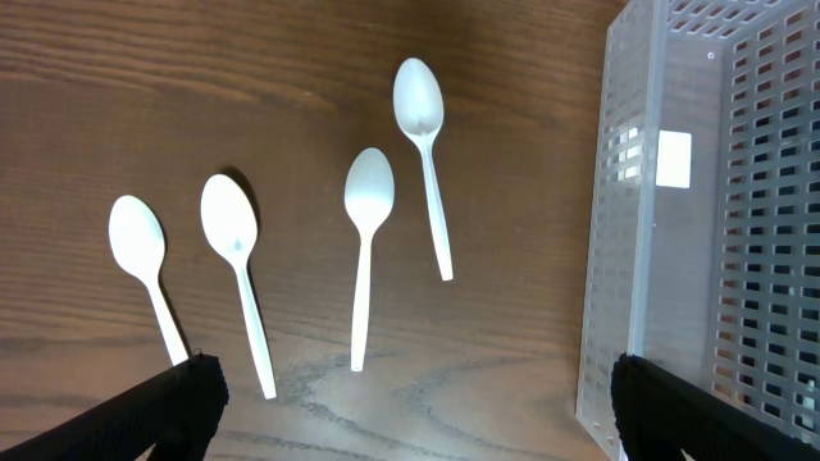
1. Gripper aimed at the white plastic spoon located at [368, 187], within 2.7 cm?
no
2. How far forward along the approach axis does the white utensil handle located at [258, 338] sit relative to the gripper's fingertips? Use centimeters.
approx. 17.2 cm
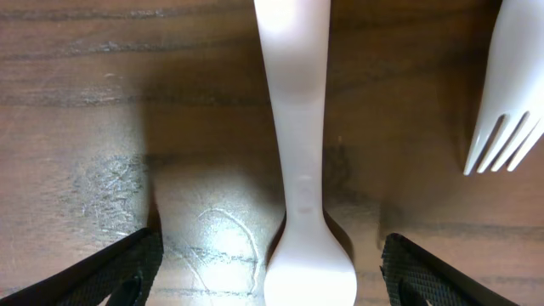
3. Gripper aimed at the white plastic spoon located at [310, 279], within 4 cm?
yes
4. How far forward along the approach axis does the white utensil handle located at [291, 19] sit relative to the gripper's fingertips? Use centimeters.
approx. 1.3 cm
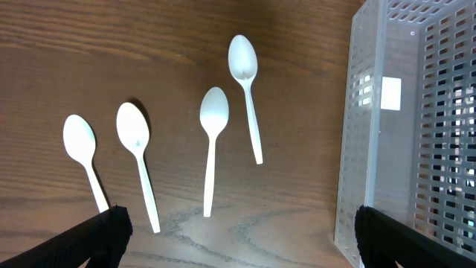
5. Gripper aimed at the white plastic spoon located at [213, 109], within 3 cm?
no
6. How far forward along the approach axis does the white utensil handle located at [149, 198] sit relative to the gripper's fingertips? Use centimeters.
approx. 17.1 cm
